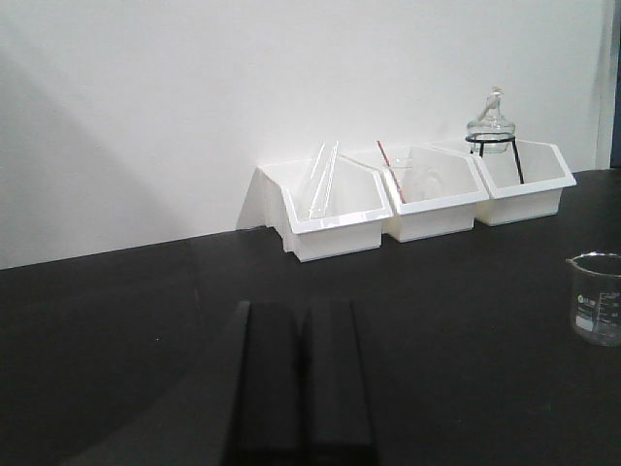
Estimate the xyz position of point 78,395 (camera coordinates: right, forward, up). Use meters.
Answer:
(-0.201, 0.438, -0.167)

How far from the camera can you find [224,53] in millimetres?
789

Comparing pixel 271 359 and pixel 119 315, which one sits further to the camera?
pixel 119 315

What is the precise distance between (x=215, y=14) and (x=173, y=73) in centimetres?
11.6

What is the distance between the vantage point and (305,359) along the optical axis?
9.2 cm

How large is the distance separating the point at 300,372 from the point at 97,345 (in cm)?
49.6

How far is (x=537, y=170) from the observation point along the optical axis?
818 millimetres

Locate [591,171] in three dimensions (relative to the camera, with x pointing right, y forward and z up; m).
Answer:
(0.628, 1.041, 0.088)

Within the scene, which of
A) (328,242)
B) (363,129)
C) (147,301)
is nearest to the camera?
(147,301)

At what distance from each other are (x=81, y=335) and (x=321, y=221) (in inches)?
12.88

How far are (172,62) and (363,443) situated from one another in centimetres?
78.0

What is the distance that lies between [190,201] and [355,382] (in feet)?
2.547

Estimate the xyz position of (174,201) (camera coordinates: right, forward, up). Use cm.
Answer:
(-21.6, 82.6, 1.8)

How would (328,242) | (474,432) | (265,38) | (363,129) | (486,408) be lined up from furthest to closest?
(363,129) → (265,38) → (328,242) → (486,408) → (474,432)

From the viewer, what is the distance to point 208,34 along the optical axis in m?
0.774

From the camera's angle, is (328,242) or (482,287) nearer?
(482,287)

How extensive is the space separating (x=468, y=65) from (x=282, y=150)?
1.290 feet

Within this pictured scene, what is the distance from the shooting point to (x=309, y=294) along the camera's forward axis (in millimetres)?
592

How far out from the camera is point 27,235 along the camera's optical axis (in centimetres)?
77.3

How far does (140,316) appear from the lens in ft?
1.889

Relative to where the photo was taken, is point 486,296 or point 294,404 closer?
point 294,404

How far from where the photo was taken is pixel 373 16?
2.758 ft

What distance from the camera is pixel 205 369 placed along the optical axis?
3.47 inches
